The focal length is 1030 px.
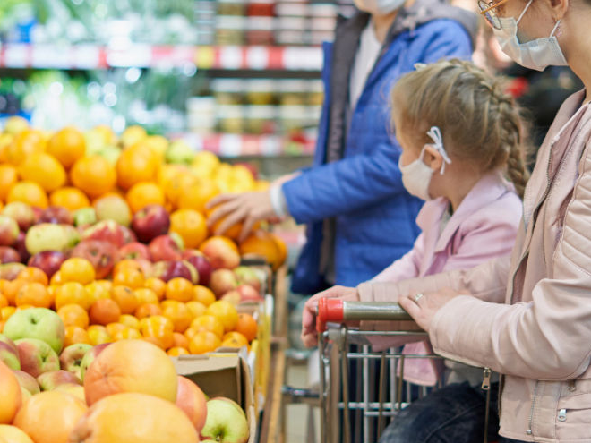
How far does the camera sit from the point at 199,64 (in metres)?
5.10

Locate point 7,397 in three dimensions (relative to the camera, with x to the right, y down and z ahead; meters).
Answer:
(-0.39, 0.24, 1.43)

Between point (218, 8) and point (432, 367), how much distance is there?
139 inches

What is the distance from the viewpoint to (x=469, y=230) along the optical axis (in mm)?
2147

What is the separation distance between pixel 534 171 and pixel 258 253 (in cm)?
152

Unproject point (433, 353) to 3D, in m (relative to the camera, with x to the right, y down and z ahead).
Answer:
(0.27, 0.26, 2.02)

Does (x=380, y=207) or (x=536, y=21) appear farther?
(x=380, y=207)

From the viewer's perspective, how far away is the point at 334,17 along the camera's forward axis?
206 inches

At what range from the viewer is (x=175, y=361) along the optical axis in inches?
74.6

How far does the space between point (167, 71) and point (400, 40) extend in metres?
2.64

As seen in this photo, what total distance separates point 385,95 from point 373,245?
423mm

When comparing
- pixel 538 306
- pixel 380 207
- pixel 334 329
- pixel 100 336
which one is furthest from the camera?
pixel 380 207

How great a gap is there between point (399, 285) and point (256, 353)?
43cm

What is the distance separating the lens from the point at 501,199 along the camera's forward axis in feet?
7.05

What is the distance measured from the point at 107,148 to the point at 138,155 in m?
0.23

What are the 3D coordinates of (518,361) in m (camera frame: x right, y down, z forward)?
(0.33, 0.21, 1.53)

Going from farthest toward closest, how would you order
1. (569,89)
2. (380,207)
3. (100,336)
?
(569,89) → (380,207) → (100,336)

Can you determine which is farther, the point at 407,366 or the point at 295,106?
the point at 295,106

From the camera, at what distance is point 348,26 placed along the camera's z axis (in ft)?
10.0

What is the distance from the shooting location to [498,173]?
2.19 meters

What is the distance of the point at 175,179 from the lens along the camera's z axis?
3.10 m

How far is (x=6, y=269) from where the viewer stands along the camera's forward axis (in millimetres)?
2522

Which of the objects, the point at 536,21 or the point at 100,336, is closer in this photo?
the point at 536,21
